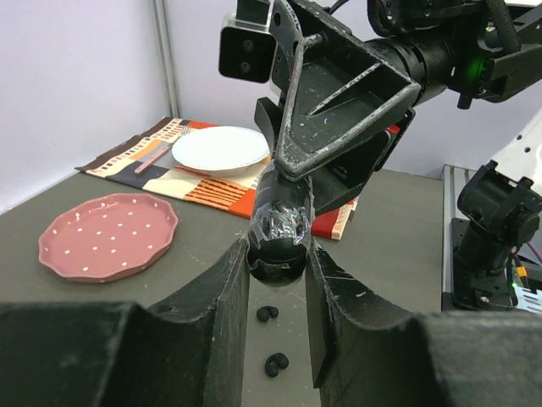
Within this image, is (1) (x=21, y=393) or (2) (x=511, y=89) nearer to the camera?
(1) (x=21, y=393)

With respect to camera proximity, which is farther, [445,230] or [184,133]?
[184,133]

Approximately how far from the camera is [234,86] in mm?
835

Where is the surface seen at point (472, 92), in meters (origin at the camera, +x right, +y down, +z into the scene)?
(0.151, -0.085, 0.252)

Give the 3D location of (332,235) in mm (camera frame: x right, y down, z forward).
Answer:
(90, 50, 526)

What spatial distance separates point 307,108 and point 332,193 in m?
0.062

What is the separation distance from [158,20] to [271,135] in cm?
75.4

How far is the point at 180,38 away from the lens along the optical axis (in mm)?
823

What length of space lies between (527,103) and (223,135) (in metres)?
0.622

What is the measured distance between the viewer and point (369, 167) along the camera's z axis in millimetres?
203

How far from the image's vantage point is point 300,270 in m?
0.125

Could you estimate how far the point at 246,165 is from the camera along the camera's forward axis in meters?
0.652

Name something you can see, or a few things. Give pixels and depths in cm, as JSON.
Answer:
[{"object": "dark charging case", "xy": [279, 242], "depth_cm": 11.6}]

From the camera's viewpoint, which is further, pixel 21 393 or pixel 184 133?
pixel 184 133

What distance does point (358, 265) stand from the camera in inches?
19.23

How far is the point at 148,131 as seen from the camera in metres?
0.843

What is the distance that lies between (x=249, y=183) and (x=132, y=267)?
0.929 feet

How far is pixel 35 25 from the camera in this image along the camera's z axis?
0.567 m
